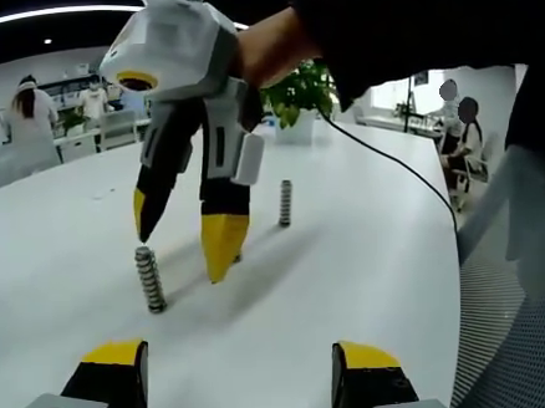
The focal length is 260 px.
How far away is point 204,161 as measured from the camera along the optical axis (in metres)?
0.169

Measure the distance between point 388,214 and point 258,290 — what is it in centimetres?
26.0

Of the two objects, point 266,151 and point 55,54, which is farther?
point 55,54

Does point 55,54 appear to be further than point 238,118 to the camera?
Yes

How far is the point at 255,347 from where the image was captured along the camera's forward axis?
165 mm

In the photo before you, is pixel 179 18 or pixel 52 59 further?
pixel 52 59

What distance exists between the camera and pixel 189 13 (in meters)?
0.119

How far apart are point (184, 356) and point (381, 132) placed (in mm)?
1591

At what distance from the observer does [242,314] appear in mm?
196

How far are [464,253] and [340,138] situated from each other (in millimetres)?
881

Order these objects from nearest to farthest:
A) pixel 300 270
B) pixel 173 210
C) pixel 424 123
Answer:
pixel 300 270 → pixel 173 210 → pixel 424 123

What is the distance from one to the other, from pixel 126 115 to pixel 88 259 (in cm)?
303.3

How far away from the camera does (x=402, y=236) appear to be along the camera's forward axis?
31.9cm

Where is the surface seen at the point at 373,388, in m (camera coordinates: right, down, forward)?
(0.036, 0.060, 0.067)

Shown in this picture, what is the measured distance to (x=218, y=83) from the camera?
0.154m

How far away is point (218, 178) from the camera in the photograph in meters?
0.165

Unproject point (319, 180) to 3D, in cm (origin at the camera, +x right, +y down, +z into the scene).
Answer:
(9.4, -4.7, 52.4)

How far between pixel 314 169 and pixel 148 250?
48.4cm

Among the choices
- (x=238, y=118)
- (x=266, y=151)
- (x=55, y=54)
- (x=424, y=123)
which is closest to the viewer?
(x=238, y=118)

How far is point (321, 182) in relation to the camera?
0.518m

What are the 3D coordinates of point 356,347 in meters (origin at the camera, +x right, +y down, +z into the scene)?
(0.038, 0.061, 0.097)

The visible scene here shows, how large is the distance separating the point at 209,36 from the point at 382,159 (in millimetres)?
734

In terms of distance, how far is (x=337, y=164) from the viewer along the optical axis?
66.7 centimetres
